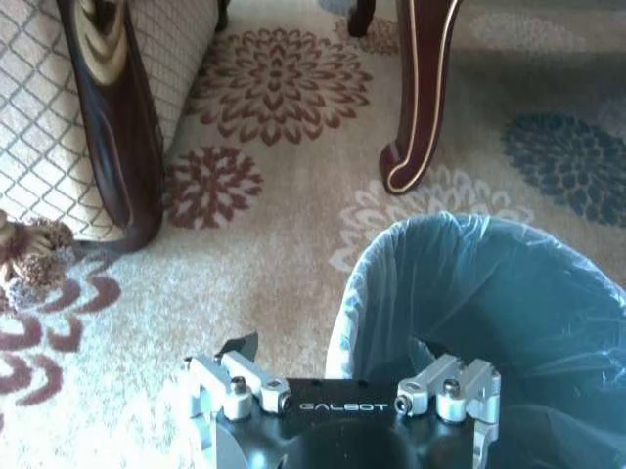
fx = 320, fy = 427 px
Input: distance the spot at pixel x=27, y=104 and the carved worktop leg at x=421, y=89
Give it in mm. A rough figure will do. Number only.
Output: 570
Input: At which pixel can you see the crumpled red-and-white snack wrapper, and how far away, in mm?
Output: Not visible
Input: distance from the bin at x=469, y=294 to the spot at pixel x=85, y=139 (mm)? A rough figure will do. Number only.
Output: 475
